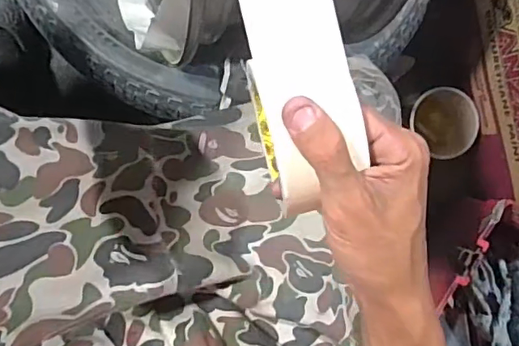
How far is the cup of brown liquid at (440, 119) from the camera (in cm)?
75.5
